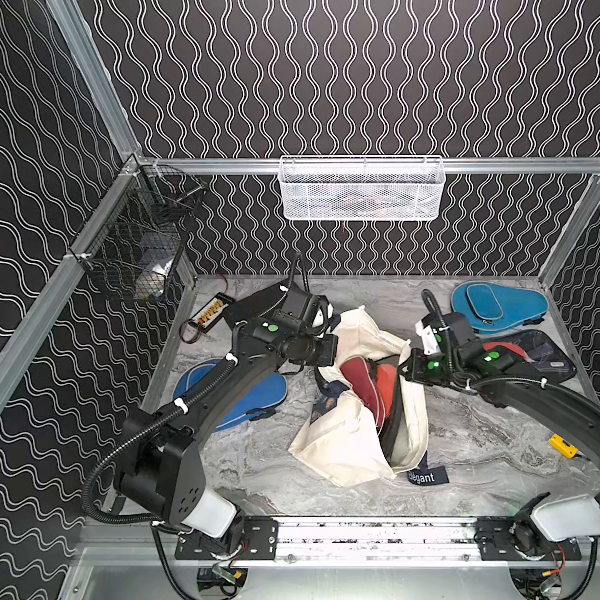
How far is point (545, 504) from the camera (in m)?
0.633
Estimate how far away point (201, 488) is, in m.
0.479
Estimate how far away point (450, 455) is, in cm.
87.3
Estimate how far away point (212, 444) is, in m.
0.887
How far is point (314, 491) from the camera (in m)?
0.822
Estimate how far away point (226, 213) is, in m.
1.089
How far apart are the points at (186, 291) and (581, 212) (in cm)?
123.9
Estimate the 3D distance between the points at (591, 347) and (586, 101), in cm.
62.1
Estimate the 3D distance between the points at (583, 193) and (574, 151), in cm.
13.5
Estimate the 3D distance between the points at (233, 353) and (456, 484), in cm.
58.9
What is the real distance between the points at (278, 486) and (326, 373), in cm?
28.0
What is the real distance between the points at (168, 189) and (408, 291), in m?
0.751
